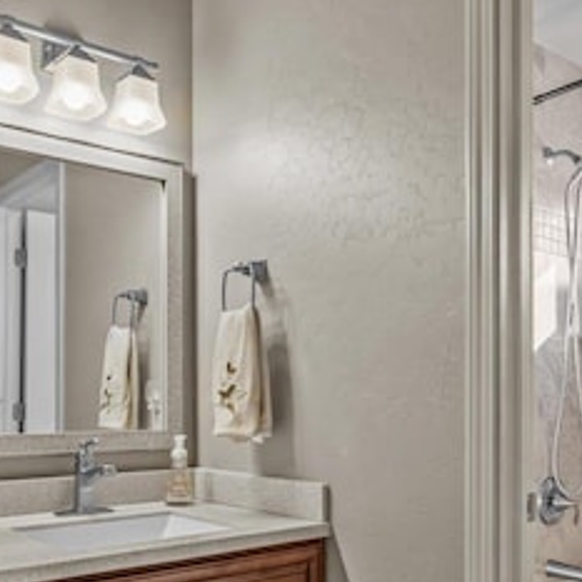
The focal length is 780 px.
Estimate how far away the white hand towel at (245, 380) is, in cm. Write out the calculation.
Endpoints: (248, 301), (253, 442)
Physical size ≈ 36.5 cm
Size in pixels = sqrt((253 - 248)^2 + (442 - 301)^2) = 141 px
Distance = focal length * physical size / size in pixels = 780 * 36.5 / 141 = 201.9 cm
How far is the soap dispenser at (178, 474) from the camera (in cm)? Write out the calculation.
Endpoints: (180, 433), (180, 505)
Physical size ≈ 20.5 cm
Size in pixels = 505 - 433 = 72 px
Distance = focal length * physical size / size in pixels = 780 * 20.5 / 72 = 222.1 cm
